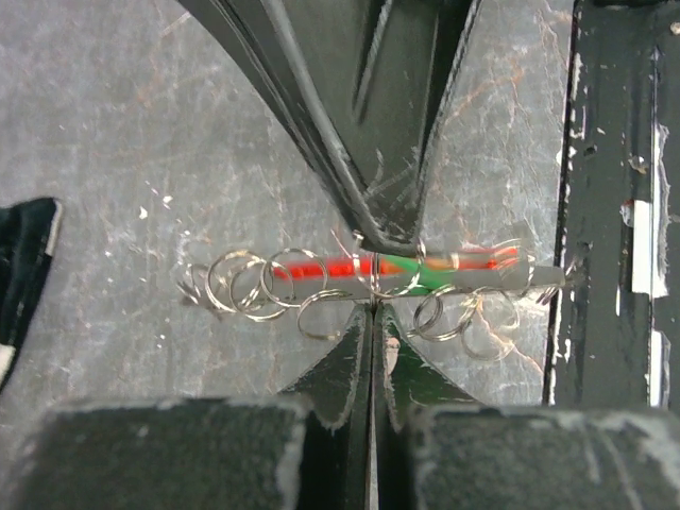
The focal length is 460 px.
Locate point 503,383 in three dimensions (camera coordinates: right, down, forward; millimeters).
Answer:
(110, 86, 301)

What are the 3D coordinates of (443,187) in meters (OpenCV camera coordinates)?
(0.083, -0.054, 0.359)

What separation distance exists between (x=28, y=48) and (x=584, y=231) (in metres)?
0.615

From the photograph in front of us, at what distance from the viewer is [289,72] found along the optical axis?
0.354 feet

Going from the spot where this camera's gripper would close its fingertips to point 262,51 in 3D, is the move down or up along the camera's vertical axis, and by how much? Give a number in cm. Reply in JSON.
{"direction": "up", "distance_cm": 6.8}

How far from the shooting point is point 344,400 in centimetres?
7.7

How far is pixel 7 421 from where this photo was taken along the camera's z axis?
0.389 m

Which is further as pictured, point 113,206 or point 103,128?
point 103,128

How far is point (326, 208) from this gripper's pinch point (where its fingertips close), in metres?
0.239

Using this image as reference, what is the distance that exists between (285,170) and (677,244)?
0.307 meters

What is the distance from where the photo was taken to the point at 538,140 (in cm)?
35.1

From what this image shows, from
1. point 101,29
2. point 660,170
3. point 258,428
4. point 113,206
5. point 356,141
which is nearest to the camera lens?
point 258,428

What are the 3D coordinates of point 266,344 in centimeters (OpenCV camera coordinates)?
(-5.5, 6.8, 35.5)

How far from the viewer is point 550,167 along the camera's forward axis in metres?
0.342

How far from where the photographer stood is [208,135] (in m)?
0.438

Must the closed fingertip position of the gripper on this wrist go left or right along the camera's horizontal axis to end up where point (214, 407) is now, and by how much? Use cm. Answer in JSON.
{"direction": "left", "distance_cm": 2.1}

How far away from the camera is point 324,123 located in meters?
0.110

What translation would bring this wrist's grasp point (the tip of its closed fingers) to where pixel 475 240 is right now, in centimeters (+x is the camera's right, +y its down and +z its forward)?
(9.1, -3.0, 18.9)

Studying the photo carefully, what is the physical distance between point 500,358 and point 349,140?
24.3 centimetres

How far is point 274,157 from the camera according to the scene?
0.411 metres

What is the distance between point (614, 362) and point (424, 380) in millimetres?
263

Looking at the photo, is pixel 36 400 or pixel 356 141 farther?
pixel 36 400

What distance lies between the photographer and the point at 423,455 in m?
0.034

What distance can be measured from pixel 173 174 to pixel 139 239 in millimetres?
66

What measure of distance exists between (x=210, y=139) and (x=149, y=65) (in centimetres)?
13.0

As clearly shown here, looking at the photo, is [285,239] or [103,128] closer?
[285,239]

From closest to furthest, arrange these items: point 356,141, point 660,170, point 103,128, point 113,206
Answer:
point 356,141
point 660,170
point 113,206
point 103,128
